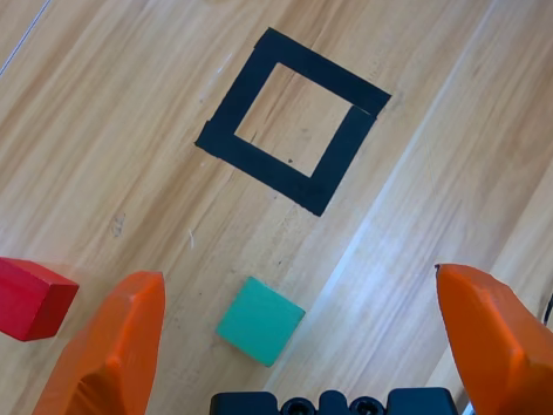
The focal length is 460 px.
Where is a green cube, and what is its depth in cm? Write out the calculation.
Pixel: (261, 319)
Edges: (241, 350), (278, 294)
Apparent size = √((278 − 241)² + (350 − 294)²) = 67 px
Real size ≈ 3.9 cm
Depth = focal length × real size / apparent size = 460 × 3.9 / 67 = 26.8 cm
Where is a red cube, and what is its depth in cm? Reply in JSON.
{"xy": [22, 299], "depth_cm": 27.9}
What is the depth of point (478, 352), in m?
0.11
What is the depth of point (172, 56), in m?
0.33
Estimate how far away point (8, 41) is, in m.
0.34
